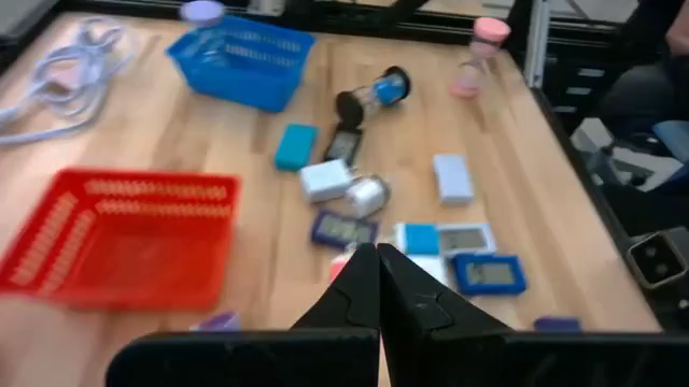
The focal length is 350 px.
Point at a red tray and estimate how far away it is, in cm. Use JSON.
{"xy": [121, 246], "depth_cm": 31.3}
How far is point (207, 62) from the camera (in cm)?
40.7
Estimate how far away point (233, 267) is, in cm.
31.5
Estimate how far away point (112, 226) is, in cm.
32.4
